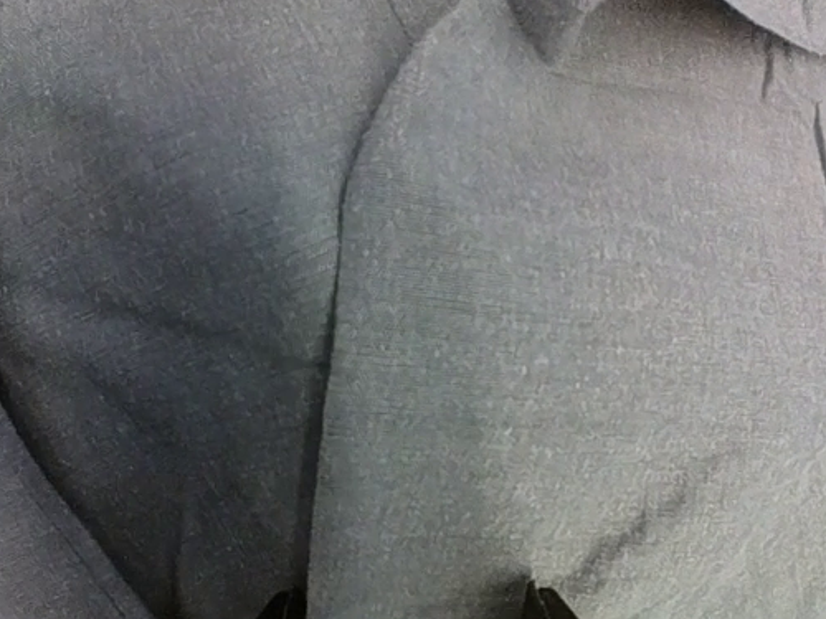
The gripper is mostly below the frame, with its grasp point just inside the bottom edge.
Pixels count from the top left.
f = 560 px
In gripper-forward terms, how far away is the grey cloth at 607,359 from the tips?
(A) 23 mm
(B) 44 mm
A

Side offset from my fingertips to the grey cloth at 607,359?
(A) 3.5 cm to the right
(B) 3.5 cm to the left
A

